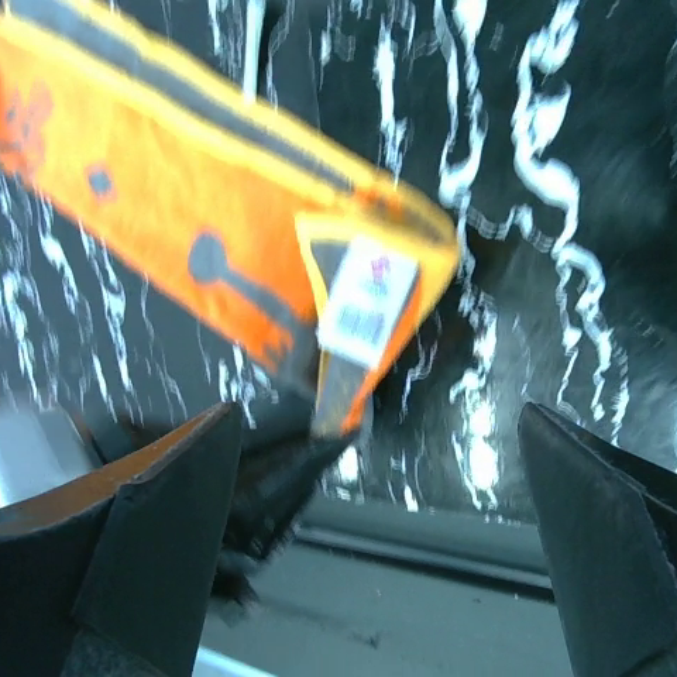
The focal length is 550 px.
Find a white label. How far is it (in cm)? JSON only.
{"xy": [374, 278], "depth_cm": 23.4}
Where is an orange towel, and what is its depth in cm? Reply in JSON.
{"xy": [227, 200], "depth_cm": 33.6}
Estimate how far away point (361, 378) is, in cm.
25.3
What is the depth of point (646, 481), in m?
0.09
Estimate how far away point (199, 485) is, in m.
0.12
